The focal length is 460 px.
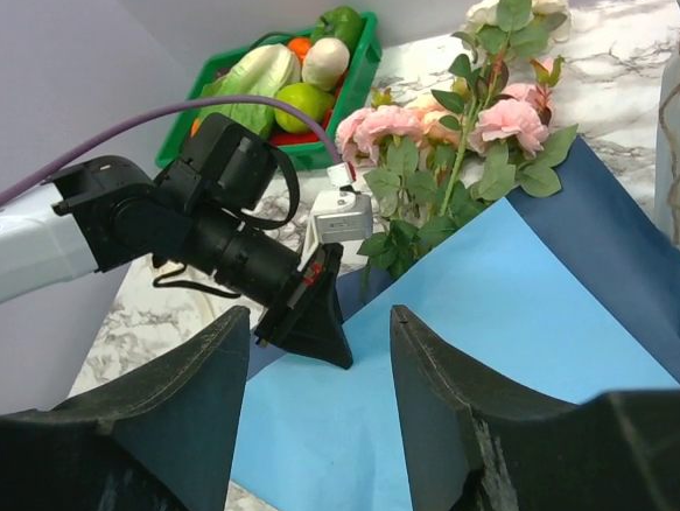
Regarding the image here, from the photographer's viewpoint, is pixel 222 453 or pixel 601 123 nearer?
pixel 222 453

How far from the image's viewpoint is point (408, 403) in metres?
0.110

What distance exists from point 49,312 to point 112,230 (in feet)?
1.707

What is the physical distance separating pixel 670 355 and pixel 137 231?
41.1 cm

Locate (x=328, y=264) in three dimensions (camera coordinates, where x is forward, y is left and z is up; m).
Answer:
(0.377, 0.010, -0.007)

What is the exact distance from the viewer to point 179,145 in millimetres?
806

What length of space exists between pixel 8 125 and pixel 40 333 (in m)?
0.317

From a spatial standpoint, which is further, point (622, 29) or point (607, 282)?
point (622, 29)

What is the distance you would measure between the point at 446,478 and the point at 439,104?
502 millimetres

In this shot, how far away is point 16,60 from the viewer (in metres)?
0.668

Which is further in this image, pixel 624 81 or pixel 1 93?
pixel 1 93

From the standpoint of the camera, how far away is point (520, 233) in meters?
0.424

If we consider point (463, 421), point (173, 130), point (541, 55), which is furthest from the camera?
point (173, 130)

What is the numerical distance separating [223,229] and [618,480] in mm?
350

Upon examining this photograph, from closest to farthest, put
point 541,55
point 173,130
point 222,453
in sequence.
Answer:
point 222,453 → point 541,55 → point 173,130

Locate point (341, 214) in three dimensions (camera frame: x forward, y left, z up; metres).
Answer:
(0.349, -0.001, 0.031)

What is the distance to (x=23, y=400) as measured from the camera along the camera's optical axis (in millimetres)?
693

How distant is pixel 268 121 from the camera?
65.7cm

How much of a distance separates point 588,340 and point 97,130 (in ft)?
2.575

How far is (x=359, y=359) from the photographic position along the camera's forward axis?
0.441 m

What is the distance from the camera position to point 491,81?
0.495 metres

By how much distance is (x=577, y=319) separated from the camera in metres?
0.380

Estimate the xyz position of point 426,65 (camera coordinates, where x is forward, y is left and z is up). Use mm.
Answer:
(645, -122, 267)
